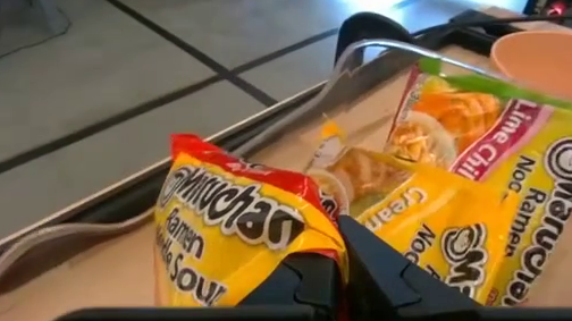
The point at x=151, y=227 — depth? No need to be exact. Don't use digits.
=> Two hundred fifty-nine millimetres.
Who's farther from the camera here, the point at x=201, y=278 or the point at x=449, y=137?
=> The point at x=449, y=137.
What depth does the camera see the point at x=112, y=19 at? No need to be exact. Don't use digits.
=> Two thousand six hundred fifty-eight millimetres.
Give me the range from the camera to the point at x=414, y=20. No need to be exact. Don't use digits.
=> Two thousand seven hundred thirteen millimetres.
